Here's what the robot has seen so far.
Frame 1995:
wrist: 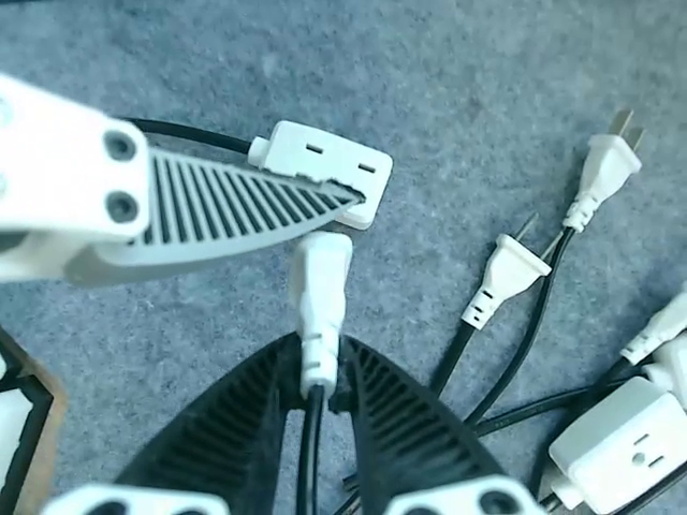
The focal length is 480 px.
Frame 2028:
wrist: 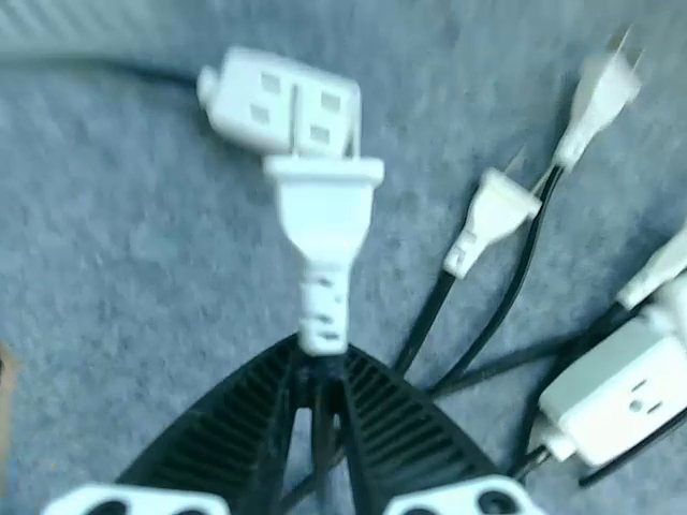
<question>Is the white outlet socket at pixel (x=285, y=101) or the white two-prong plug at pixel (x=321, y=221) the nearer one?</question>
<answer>the white two-prong plug</answer>
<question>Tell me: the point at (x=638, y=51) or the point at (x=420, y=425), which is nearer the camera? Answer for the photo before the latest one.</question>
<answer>the point at (x=420, y=425)</answer>
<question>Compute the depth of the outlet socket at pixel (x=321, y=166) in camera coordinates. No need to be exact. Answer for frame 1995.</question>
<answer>0.19 metres</answer>
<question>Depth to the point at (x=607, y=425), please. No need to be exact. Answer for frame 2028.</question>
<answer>0.16 metres</answer>
